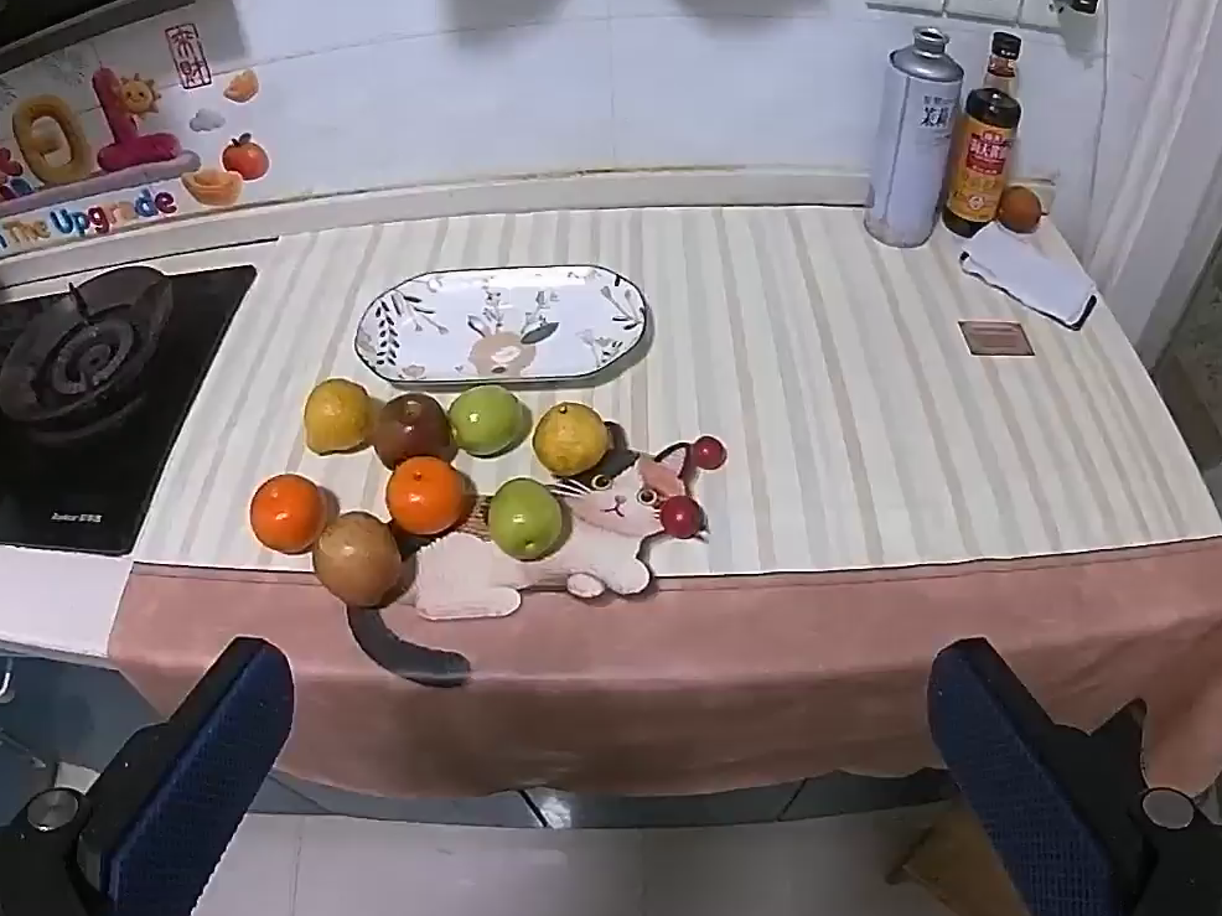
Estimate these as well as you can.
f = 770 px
Input: To tow the orange seen at (425, 491) closer to the centre of the photo, which side of it should the rope be tied to, left or right?
Output: Right
Input: Shifting my gaze from the yellow fruit seen at (569, 435) to the brownish fruit seen at (356, 558) in this shot, do my eyes move right or left?
Output: Left
Input: If this picture were rotated 180 degrees, would the yellow fruit seen at (569, 435) end up to the right or left of the brownish fruit seen at (356, 558)?
Output: Left
